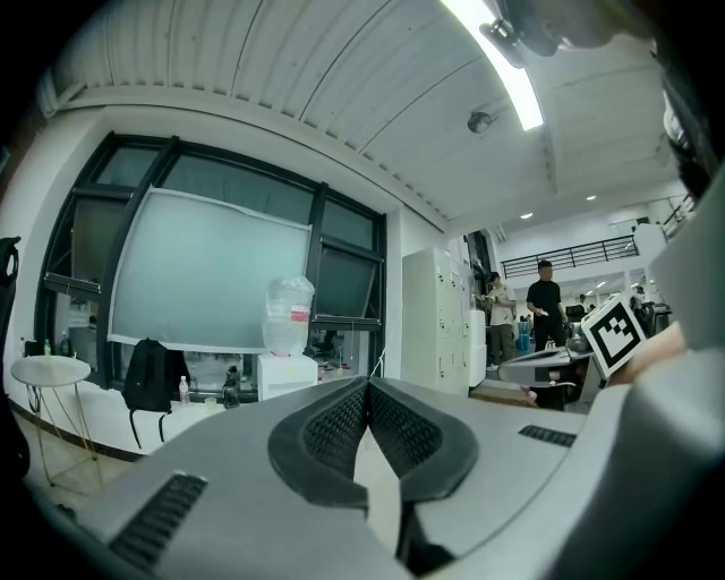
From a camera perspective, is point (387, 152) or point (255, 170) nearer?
point (255, 170)

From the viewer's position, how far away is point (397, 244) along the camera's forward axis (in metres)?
2.03

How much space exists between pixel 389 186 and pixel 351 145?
0.66 meters

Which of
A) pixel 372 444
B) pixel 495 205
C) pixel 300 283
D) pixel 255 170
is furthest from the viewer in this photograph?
pixel 495 205

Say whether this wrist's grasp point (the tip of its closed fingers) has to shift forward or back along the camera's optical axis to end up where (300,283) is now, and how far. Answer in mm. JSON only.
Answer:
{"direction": "forward", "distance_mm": 820}

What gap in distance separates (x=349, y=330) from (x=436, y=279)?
3.287 feet

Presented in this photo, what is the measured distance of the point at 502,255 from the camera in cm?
679.4

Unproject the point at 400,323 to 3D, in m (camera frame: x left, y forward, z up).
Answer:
(-0.390, 1.823, -0.339)

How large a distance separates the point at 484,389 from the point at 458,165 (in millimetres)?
2866

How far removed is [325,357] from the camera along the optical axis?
5.529ft

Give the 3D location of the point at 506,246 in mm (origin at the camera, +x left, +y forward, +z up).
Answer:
(-6768, 6655, 2184)

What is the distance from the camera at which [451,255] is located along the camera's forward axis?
9.722 feet

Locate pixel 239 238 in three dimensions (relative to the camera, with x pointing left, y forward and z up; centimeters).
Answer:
(104.9, 122.6, 45.3)

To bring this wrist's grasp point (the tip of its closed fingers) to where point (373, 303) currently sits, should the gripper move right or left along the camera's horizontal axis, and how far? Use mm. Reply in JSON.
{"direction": "right", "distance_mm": 101}

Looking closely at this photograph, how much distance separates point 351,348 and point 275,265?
1.20 metres

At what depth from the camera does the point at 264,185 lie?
141.8cm

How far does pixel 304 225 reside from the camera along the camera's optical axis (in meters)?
1.60

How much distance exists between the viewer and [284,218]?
5.041 ft

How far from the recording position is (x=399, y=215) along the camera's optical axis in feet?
6.83

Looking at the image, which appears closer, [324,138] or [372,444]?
[372,444]

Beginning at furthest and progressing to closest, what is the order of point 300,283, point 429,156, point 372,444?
1. point 429,156
2. point 372,444
3. point 300,283

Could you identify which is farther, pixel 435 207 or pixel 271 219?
pixel 435 207

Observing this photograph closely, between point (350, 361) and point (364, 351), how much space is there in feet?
0.83

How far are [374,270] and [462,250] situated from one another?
8.179ft

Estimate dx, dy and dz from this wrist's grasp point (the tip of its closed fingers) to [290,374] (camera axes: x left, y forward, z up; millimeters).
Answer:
(391, 693, -374)

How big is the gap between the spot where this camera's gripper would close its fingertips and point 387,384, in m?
0.01

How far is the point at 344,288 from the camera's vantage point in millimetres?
1875
